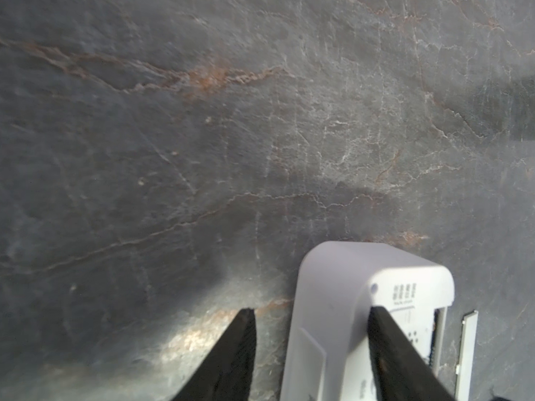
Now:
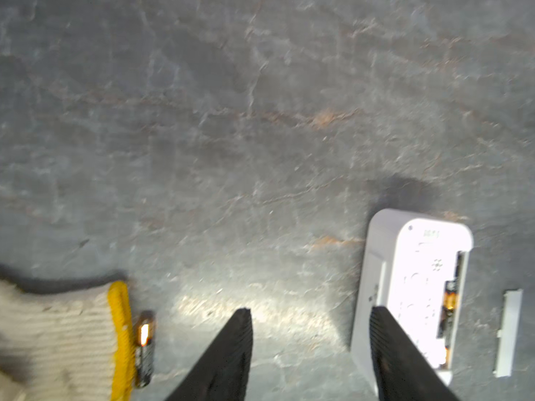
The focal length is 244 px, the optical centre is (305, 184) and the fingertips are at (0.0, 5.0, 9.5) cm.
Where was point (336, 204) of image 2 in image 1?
[238, 246]
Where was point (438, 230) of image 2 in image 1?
[413, 282]
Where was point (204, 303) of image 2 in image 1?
out of view
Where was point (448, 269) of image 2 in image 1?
[424, 343]
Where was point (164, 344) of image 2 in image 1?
out of view
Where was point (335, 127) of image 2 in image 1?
[232, 98]
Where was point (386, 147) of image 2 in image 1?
[325, 140]
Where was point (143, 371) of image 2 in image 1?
out of view
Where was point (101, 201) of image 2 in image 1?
out of view
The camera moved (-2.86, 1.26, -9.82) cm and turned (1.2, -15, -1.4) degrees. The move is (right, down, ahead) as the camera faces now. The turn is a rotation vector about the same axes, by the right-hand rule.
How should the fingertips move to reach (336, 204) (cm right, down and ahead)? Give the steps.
Same point in image 1: (238, 246)
Lens distortion: small
With the camera's turn undone = (238, 246) rotated by (-1.2, 15, 1.4) degrees = (302, 248)
Shift in y = 248 - 204 = 44 px
Pixels from centre = 248 - 184 = 64 px
Depth = (focal length * move down - pixels from centre * move ahead) / shift = (244 * 1.26 - 64 * (-9.82)) / 44 = (307.44 - (-628.48)) / 44 = 935.92 / 44 = 21.3 cm
Right of the camera = (x - centre x) * depth / focal length = (336 - 305) * 21.3 / 244 = 2.7 cm
Down from the camera = (y - centre y) * depth / focal length = (204 - 184) * 21.3 / 244 = 1.7 cm
From the fingertips = (right, down, depth) - fingertips = (2.7, 1.7, 21.3) - (0.0, 5.0, 9.5) = (2.7, -3.3, 11.8) cm
Is that point where the fingertips would close? no
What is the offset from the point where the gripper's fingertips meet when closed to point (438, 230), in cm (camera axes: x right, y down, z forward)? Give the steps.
Same point in image 1: (413, 282)
Lens distortion: small
With the camera's turn undone = (413, 282) rotated by (-1.2, 15, 1.4) degrees = (500, 310)
Shift in y = 310 - 230 = 80 px
Pixels from centre = 310 - 184 = 126 px
Depth = (focal length * move down - pixels from centre * move ahead) / shift = (244 * 1.26 - 126 * (-9.82)) / 80 = (307.44 - (-1237.32)) / 80 = 1544.76 / 80 = 19.3 cm
Right of the camera ≈ 10.4 cm
Down from the camera ≈ 3.4 cm
From the fingertips = (right, down, depth) - fingertips = (10.4, 3.4, 19.3) - (0.0, 5.0, 9.5) = (10.4, -1.6, 9.8) cm
Is that point where the fingertips would close? no
